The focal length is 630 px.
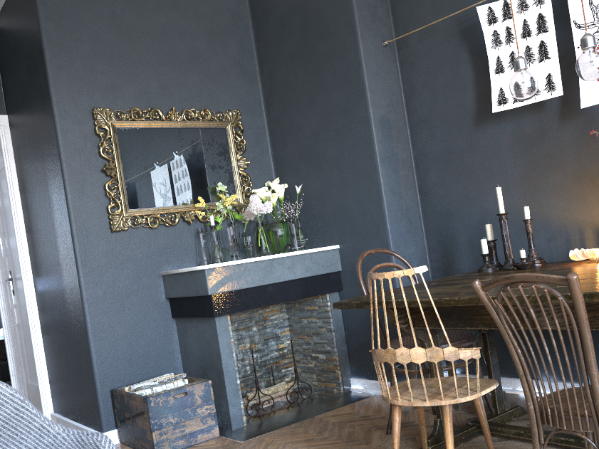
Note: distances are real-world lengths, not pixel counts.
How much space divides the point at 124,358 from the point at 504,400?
7.34 ft

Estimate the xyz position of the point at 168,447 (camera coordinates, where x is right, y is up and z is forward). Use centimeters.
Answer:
(-70, -119, 334)

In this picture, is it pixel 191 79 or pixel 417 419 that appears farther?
pixel 191 79

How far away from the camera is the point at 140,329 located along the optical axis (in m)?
3.95

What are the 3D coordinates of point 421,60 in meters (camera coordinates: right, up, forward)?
(0.73, 0.99, 3.83)

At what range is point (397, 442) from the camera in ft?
7.50

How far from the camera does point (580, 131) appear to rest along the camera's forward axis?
3.05 meters

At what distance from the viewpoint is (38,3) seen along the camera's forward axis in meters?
3.85

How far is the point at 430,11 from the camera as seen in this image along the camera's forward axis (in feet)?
12.3

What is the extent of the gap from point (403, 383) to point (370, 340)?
4.86 ft

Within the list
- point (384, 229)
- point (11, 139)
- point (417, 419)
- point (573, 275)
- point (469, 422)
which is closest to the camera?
point (573, 275)

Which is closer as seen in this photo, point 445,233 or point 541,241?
point 541,241

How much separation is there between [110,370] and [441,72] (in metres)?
2.65

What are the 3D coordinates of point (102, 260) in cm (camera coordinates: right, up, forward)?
(-120, -22, 386)

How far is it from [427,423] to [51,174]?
2.69 meters

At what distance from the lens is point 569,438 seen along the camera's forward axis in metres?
2.46

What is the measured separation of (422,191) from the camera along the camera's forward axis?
12.9 feet

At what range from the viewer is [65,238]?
3.90 m

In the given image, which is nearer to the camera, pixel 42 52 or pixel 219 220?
pixel 42 52

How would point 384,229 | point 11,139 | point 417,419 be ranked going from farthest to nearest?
1. point 11,139
2. point 384,229
3. point 417,419

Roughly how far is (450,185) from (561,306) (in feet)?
7.21

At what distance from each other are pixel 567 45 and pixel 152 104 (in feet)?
8.27

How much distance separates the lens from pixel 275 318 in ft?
14.7
